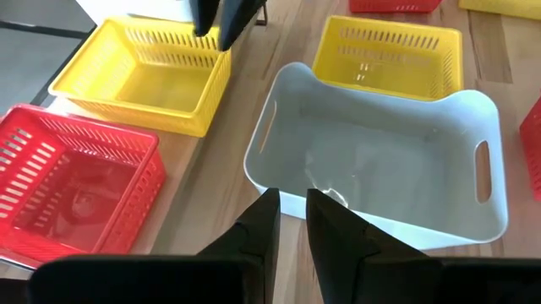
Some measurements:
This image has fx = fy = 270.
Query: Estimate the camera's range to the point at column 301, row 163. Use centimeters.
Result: Around 30.8 centimeters
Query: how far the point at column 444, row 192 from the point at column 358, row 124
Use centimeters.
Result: Around 11.5 centimeters
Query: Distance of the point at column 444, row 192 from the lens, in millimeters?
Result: Around 278 millimeters
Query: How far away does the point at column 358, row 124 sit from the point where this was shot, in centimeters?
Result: Around 32.5 centimeters
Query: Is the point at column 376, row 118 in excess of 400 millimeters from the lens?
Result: Nope
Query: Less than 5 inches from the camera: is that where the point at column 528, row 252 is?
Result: Nope
